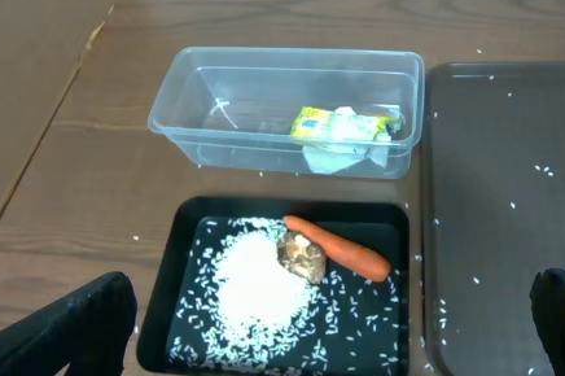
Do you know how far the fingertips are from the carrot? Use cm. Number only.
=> 37.1
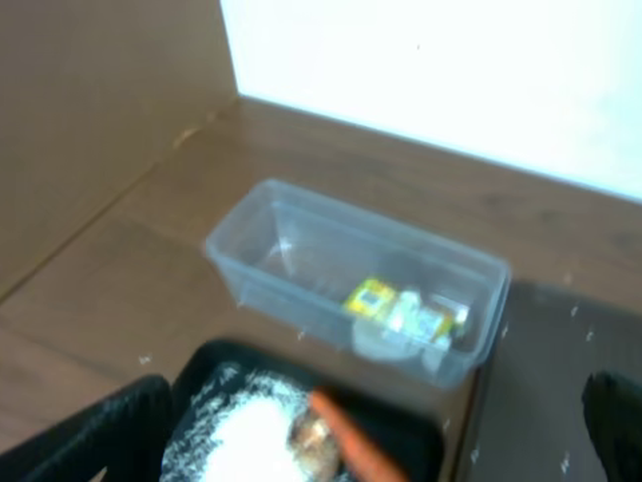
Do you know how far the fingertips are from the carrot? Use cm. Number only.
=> 35.6
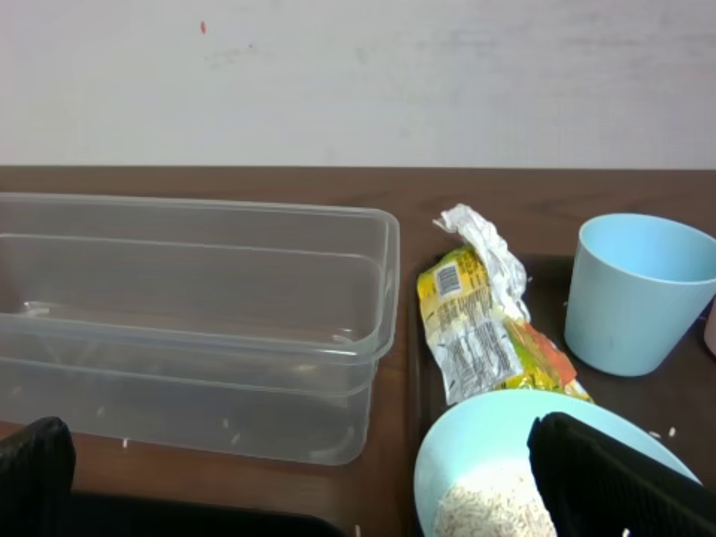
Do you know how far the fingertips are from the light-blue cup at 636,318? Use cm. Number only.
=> 26.0
